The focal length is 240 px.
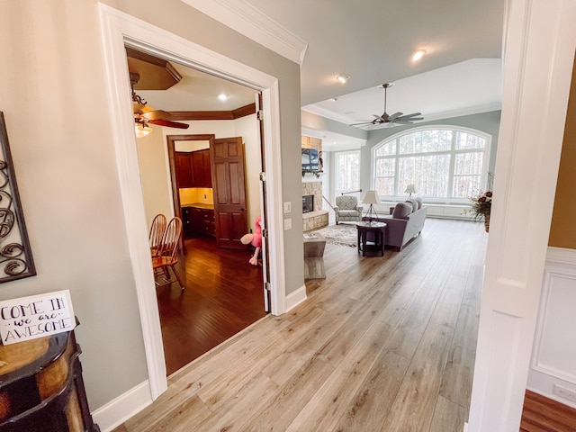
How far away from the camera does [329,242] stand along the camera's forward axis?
549cm

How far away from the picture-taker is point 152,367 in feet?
5.26

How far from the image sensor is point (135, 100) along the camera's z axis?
112 inches

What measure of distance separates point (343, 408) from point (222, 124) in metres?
4.73

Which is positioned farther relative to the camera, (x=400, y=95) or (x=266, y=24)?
(x=400, y=95)

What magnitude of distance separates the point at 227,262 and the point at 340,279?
6.57 feet

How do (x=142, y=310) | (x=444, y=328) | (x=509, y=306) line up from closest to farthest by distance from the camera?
(x=509, y=306)
(x=142, y=310)
(x=444, y=328)

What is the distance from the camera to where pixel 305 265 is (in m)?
3.52

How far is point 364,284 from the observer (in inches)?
130

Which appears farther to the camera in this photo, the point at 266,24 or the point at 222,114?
the point at 222,114

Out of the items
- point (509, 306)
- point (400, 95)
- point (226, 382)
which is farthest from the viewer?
point (400, 95)

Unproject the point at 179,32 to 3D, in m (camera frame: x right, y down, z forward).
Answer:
(-0.72, -1.22, 1.58)

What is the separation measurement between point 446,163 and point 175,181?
812 cm

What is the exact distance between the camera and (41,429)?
835mm

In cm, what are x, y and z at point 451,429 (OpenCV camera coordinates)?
(96, 126, 140)

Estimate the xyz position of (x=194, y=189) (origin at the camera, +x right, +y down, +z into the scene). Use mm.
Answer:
(-2582, -736, 6598)

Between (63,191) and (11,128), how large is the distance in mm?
318

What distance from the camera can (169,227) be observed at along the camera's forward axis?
336 centimetres

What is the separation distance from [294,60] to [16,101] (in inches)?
86.6

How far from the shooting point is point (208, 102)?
4.00m

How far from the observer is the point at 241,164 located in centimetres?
455

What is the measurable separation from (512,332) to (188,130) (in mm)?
5265

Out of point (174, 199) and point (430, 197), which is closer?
point (174, 199)
